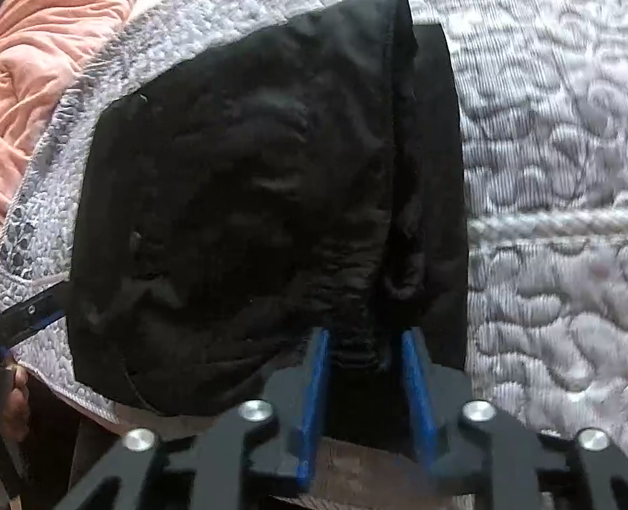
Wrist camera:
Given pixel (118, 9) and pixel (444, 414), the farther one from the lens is pixel (118, 9).
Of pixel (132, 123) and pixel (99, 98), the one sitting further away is pixel (99, 98).
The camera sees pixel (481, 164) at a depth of 0.181 m.
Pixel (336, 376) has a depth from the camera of 0.144 m.
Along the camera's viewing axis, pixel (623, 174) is 0.134 m out.
